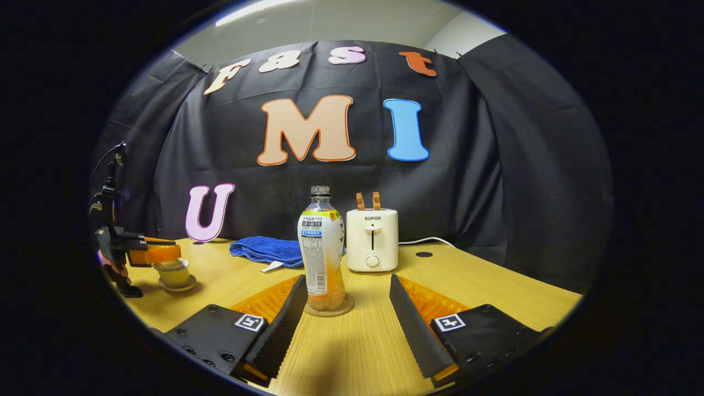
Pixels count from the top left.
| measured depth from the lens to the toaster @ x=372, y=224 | 38.1 cm |
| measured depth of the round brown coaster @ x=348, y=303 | 24.7 cm |
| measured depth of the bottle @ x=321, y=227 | 20.7 cm |
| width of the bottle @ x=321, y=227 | 5.4 cm |
